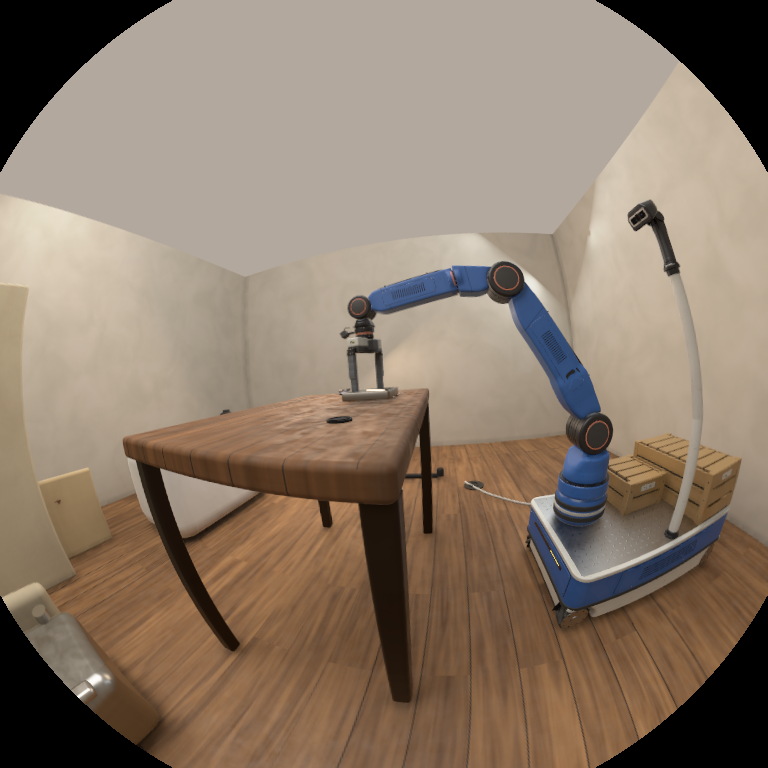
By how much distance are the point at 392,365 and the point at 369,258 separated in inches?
49.98

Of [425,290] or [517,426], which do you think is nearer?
[425,290]

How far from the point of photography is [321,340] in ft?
9.742

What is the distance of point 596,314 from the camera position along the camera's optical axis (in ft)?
6.026

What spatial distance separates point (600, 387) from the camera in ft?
6.224

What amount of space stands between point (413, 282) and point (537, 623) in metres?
1.220

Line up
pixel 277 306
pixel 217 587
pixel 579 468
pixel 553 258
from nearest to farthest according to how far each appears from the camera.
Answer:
pixel 579 468 → pixel 217 587 → pixel 553 258 → pixel 277 306

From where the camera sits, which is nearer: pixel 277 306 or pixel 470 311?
pixel 470 311

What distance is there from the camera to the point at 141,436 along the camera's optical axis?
1.283 ft

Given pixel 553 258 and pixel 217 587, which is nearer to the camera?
pixel 217 587

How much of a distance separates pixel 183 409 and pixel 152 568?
72.17 inches

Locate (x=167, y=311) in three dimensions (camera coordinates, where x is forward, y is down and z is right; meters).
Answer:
(1.942, -0.722, -2.157)

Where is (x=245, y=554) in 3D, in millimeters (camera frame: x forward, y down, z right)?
(1000, 852, -692)

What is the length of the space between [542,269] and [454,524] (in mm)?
2737

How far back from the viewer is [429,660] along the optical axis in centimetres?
46.0

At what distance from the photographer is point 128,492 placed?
1349 mm

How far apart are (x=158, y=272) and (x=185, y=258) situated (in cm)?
42.7

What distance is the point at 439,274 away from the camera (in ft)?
2.562

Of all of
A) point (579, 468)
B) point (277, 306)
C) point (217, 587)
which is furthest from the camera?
point (277, 306)

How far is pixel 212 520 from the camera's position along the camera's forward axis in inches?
46.37

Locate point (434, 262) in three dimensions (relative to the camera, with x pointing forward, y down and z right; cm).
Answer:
(265.7, -133.4, 55.5)

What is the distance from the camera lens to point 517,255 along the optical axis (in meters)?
2.458

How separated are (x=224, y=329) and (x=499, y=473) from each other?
10.899ft
